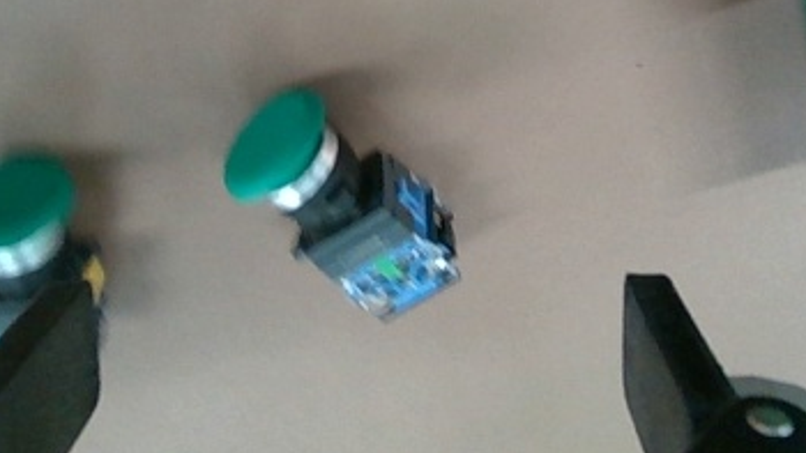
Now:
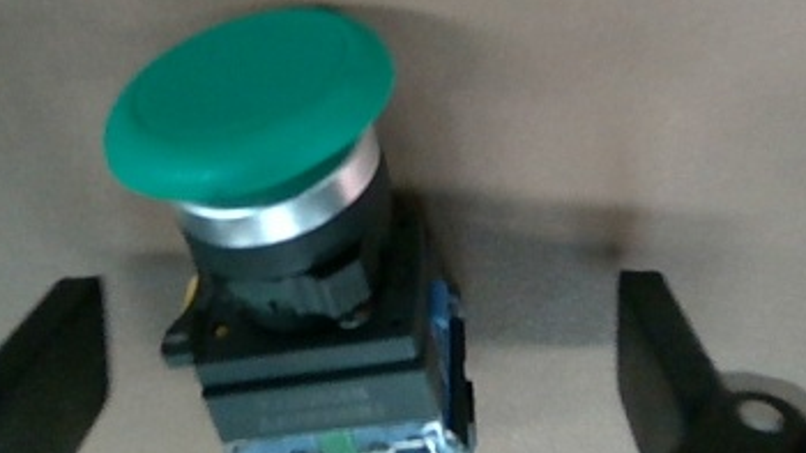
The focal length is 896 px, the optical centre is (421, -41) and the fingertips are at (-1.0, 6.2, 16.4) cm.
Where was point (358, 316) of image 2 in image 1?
[357, 209]
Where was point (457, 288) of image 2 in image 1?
[422, 177]
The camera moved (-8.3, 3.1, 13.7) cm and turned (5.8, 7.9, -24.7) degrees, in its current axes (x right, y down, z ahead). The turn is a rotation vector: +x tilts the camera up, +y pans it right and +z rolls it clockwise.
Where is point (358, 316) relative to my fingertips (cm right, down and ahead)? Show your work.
In image 1: (357, 209)
Lens distortion: small
Without the rotation = (357, 209) rotated by (-5.8, -7.9, 24.7) degrees = (105, 235)
Disparity in x = 105 - 358 = -253 px
Pixels from centre = 105 - 421 = -316 px
Depth = (focal length · move right - pixels from centre · move ahead) / disparity = (896 · (-8.3) - (-316) · 13.7) / (-253) = (-7436.8 - (-4329.2)) / (-253) = -3107.6 / (-253) = 12.3 cm
Right of the camera = (x - centre x) · depth / focal length = (358 - 421) · 12.3 / 896 = -0.9 cm
Down from the camera = (y - centre y) · depth / focal length = (316 - (-41)) · 12.3 / 896 = 4.9 cm
From the fingertips = (right, down, depth) - fingertips = (-0.9, 4.9, 12.3) - (-1.0, 6.2, 16.4) = (0.1, -1.3, -4.1) cm
If I closed now, would that point be between the fingertips? maybe
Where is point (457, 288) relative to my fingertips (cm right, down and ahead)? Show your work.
In image 1: (422, 177)
Lens distortion: small
Without the rotation = (422, 177) rotated by (-5.8, -7.9, 24.7) degrees = (184, 230)
Disparity in x = 184 - 457 = -273 px
Pixels from centre = 184 - 421 = -237 px
Depth = (focal length · move right - pixels from centre · move ahead) / disparity = (896 · (-8.3) - (-237) · 13.7) / (-273) = (-7436.8 - (-3246.9)) / (-273) = -4189.9 / (-273) = 15.3 cm
Right of the camera = (x - centre x) · depth / focal length = (457 - 421) · 15.3 / 896 = 0.6 cm
Down from the camera = (y - centre y) · depth / focal length = (288 - (-41)) · 15.3 / 896 = 5.6 cm
From the fingertips = (right, down, depth) - fingertips = (0.6, 5.6, 15.3) - (-1.0, 6.2, 16.4) = (1.6, -0.6, -1.1) cm
If I closed now, would that point be between the fingertips? yes
